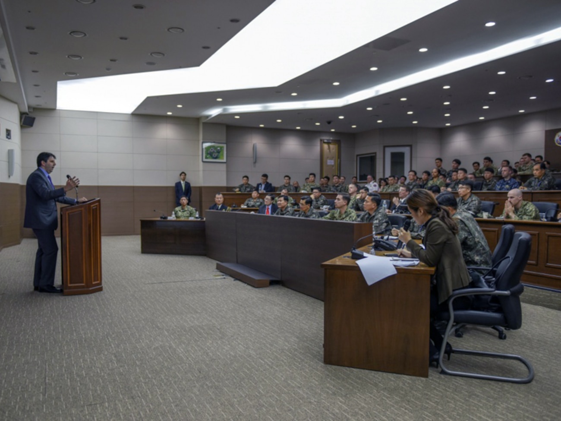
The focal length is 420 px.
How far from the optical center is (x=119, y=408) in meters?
2.46

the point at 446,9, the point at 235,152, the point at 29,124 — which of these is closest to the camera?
the point at 446,9

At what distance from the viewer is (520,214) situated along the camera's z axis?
18.7ft

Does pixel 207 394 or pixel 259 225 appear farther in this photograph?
pixel 259 225

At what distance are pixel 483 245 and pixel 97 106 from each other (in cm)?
1200

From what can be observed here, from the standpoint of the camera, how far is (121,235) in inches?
504

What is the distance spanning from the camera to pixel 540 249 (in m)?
4.84

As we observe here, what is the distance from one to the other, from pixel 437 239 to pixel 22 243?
34.9 feet

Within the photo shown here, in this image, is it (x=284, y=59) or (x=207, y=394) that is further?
(x=284, y=59)

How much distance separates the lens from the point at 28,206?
204 inches

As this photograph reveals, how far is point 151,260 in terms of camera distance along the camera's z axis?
7.87 metres

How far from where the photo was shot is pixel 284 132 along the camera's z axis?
15.6 metres

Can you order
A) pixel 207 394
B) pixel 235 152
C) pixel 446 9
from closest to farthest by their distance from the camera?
pixel 207 394, pixel 446 9, pixel 235 152

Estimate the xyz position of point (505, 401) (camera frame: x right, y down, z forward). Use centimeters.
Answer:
(137, 116, 253)

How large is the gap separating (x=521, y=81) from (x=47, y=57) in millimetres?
9248

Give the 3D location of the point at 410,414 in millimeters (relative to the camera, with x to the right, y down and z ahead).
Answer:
(739, 1156, 2371)

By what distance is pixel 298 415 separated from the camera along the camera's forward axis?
93.3 inches

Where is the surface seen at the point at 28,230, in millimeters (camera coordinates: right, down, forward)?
(-7037, 567, 11853)

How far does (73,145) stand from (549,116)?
1376 cm

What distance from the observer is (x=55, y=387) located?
8.99ft

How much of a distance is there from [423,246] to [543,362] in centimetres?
121

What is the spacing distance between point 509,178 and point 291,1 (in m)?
6.36
